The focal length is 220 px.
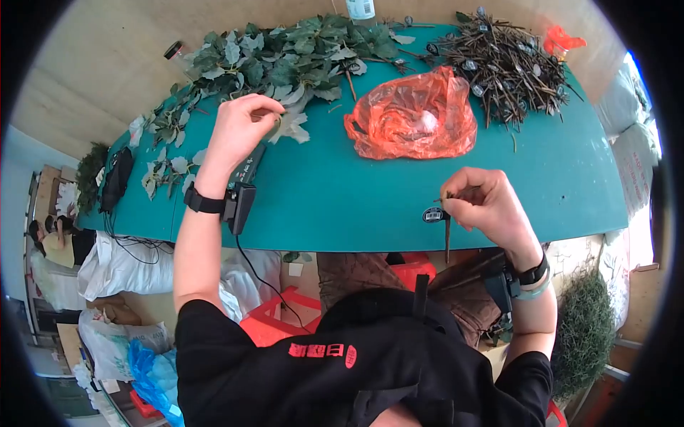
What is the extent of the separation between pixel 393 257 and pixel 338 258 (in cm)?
38.7

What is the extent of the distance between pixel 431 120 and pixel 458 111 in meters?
0.054

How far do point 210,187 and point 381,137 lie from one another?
0.266 metres

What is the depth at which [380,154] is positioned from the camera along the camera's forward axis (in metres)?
0.322

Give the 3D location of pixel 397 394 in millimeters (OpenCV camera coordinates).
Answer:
(61, 170, 147)

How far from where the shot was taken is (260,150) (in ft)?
1.277

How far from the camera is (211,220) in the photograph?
0.845 feet

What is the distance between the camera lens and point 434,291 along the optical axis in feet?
1.671

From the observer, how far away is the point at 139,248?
92.2 centimetres

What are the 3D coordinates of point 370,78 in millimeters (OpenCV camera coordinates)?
(77, -276, 378)

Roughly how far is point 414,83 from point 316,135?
0.666 feet

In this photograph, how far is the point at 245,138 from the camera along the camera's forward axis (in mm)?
241

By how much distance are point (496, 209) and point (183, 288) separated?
0.403m

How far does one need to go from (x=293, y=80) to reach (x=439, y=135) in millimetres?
279

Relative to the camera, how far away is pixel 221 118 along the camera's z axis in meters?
0.224

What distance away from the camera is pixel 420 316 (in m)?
0.341

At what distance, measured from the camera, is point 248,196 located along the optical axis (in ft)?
0.906

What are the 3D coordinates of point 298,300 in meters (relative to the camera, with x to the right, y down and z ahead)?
(-0.178, 0.444, 1.055)
